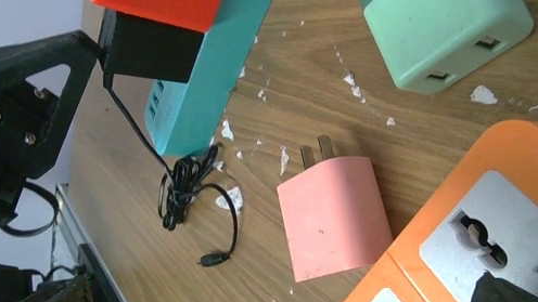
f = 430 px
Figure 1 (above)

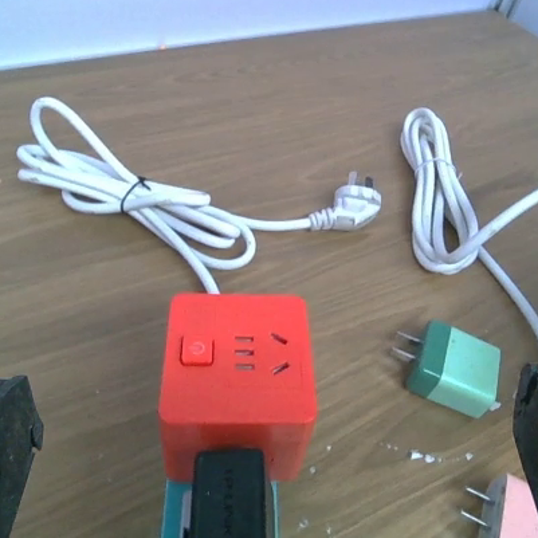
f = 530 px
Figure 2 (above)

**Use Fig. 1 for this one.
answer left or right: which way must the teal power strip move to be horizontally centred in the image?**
right

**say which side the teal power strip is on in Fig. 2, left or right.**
left

